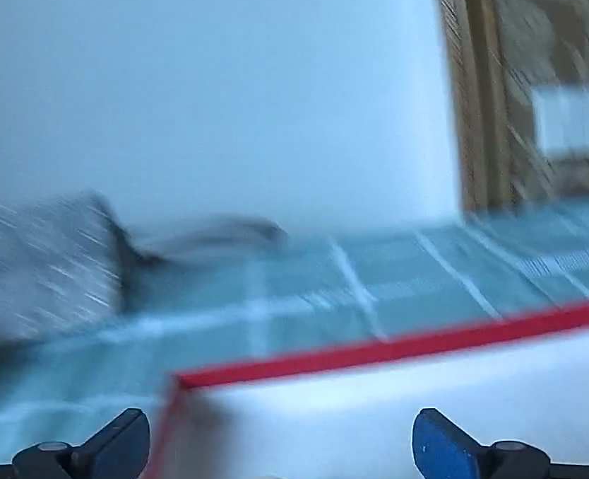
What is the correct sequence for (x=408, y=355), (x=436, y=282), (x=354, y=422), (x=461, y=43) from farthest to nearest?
1. (x=461, y=43)
2. (x=436, y=282)
3. (x=408, y=355)
4. (x=354, y=422)

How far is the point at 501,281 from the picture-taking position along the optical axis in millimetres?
433

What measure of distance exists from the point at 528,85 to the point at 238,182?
0.426 metres

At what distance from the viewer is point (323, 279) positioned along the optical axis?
49.4cm

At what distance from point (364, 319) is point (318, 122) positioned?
370mm

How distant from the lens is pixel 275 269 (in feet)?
1.750

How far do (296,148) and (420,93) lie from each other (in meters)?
0.187

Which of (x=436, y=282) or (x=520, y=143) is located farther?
(x=520, y=143)

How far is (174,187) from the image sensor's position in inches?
27.92

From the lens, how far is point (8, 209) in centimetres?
42.2

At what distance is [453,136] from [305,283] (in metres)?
0.324

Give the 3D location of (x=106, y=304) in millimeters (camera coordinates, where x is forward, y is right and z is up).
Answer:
(444, -166, -55)

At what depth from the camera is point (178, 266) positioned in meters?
0.588

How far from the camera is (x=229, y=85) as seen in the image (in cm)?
68.1

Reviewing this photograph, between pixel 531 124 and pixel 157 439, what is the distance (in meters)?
0.644

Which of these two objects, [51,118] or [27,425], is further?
[51,118]

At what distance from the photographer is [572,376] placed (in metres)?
0.275

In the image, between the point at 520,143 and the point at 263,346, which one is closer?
the point at 263,346

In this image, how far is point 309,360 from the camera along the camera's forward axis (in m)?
0.298

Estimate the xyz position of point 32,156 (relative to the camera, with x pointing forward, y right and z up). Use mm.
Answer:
(680, -370, 125)

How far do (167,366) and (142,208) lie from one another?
0.386 m

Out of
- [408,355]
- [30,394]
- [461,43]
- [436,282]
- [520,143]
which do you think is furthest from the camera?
[520,143]

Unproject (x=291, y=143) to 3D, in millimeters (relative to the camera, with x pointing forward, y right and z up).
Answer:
(706, -4, 129)
